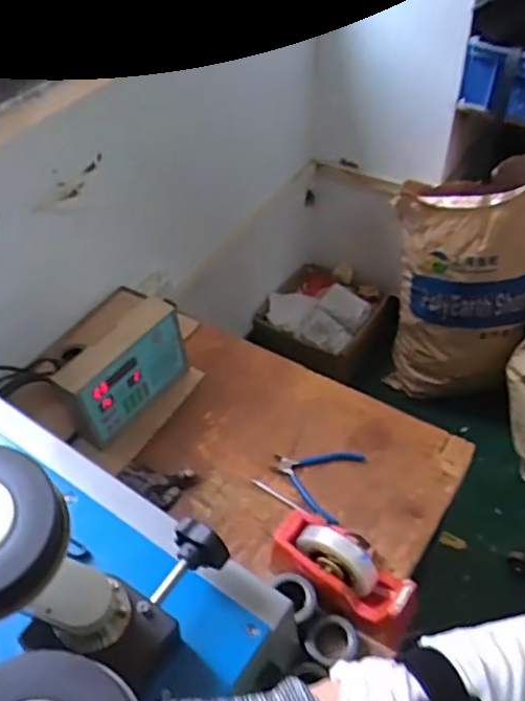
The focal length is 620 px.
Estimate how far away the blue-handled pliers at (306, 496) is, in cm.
100.4
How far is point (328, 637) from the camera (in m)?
0.806
